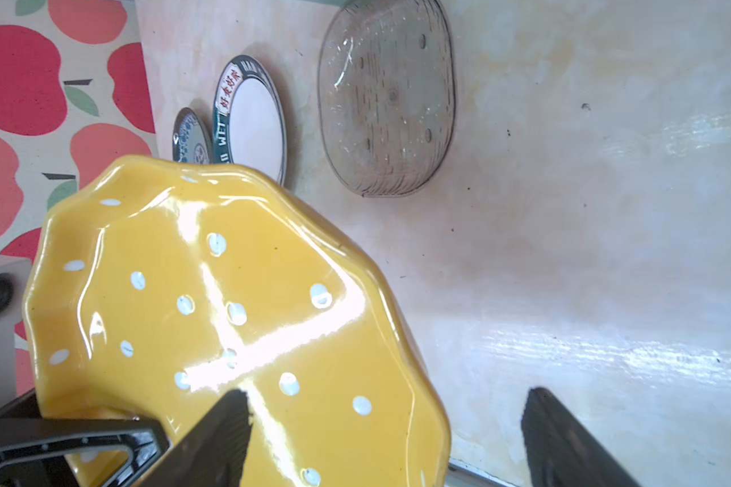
Question: I need the distance between the fingertips and the yellow plate at (200, 289).
Answer: It measures 9.9cm.

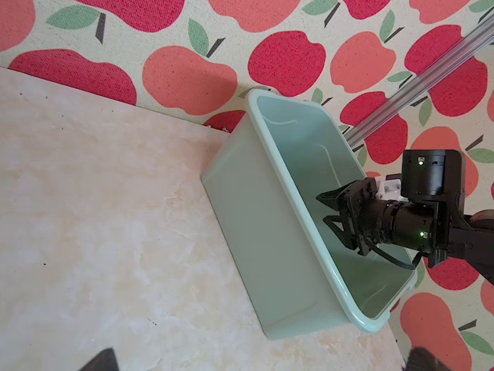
Question: I need the distance between the fingertips and the bin at (301, 303).
Answer: It measures 34.4cm.

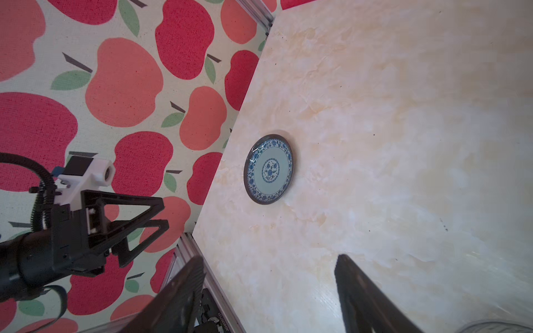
Question: I need the distance between the fingertips and the white teal-edged plate at (269, 165).
Answer: It measures 34.7cm.

